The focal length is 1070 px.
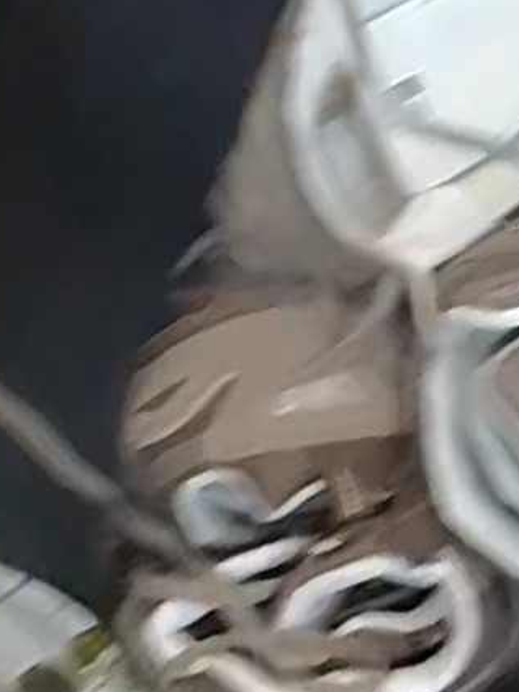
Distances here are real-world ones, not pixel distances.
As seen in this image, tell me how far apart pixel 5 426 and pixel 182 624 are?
0.357 feet

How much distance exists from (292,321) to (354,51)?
14.1 centimetres

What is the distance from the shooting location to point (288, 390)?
17.35 inches

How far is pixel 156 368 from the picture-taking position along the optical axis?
0.462m

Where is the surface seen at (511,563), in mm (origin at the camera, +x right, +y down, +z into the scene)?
(94, 80, 402)

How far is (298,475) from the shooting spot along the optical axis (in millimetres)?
430

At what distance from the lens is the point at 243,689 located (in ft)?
1.356

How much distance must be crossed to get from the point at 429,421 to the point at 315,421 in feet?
0.159

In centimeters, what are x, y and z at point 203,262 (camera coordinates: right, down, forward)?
(-2.5, -3.9, 49.5)

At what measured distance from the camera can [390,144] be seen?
504 mm

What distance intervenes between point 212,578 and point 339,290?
0.129 meters

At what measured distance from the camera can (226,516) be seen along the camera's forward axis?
1.546 ft

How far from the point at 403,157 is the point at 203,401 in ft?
0.507

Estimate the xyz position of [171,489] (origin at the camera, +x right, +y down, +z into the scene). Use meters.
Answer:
(-0.035, 0.057, 0.448)

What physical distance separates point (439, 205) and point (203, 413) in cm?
14.7

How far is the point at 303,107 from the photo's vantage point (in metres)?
0.508

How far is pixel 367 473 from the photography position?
434mm

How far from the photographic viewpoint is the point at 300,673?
0.424 meters
